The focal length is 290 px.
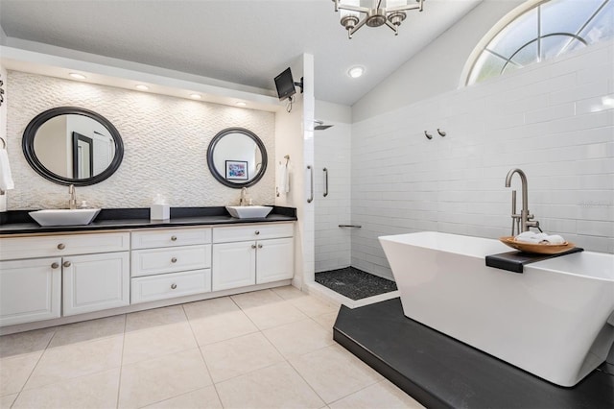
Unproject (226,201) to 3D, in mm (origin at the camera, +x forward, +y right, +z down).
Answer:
(3729, -1026, -43)

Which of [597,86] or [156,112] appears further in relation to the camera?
[156,112]

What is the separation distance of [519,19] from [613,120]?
4.39 ft

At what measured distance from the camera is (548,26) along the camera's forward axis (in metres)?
2.52

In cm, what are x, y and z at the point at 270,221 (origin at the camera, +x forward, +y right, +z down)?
(333, -42, 19)

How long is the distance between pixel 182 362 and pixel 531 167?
3133 millimetres

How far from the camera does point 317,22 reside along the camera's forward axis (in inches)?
115

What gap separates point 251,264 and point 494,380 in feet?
7.74

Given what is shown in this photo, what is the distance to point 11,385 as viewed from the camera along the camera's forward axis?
1711 millimetres

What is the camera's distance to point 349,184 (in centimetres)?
460

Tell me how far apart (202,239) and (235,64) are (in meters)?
2.03

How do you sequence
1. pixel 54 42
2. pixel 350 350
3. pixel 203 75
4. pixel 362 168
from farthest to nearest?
1. pixel 362 168
2. pixel 203 75
3. pixel 54 42
4. pixel 350 350

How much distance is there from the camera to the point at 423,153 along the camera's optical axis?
3465 mm

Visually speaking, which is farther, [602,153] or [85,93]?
[85,93]

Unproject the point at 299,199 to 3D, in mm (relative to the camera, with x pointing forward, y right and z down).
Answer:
(3418, -84, -62)

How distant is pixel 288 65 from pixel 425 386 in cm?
342

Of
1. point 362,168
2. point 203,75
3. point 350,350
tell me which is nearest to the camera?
point 350,350

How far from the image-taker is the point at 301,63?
10.9ft

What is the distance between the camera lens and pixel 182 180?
3.45m

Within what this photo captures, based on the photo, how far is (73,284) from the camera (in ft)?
7.99

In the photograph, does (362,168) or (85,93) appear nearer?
(85,93)

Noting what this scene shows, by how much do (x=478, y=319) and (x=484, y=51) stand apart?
8.69ft

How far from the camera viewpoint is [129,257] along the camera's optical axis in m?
2.66
